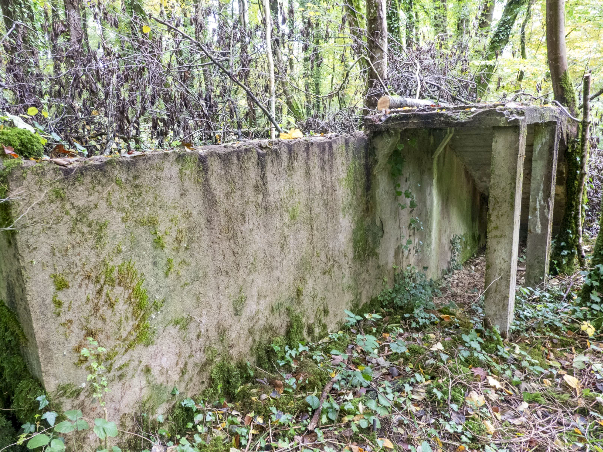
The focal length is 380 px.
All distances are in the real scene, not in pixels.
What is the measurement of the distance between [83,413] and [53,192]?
1359mm

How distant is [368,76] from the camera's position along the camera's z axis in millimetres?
7056

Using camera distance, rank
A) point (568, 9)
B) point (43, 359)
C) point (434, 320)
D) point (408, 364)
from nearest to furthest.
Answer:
point (43, 359), point (408, 364), point (434, 320), point (568, 9)

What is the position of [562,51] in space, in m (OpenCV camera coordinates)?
(4.56, -3.05, 6.68)

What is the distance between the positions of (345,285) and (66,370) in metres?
3.11

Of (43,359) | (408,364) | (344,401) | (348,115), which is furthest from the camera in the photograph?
(348,115)

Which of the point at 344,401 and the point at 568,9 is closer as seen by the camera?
the point at 344,401

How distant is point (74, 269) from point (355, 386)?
8.50 feet

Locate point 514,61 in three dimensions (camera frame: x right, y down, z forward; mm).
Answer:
(5616, -4334, 10049)

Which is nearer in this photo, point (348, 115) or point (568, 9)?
point (348, 115)

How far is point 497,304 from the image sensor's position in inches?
183

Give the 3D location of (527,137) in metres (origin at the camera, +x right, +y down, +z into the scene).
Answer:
(3.90, -1.54, 6.58)

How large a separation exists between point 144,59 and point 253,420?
165 inches

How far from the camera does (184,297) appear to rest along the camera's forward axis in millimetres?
2861

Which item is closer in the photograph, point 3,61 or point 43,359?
point 43,359

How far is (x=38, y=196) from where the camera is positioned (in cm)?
204

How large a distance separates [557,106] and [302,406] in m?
5.95

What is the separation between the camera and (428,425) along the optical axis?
10.6 feet

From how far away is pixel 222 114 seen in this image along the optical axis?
5164 mm

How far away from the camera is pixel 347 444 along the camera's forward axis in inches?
116

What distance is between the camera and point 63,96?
427cm

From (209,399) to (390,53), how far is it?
6.42m

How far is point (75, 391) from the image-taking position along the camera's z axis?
7.50ft
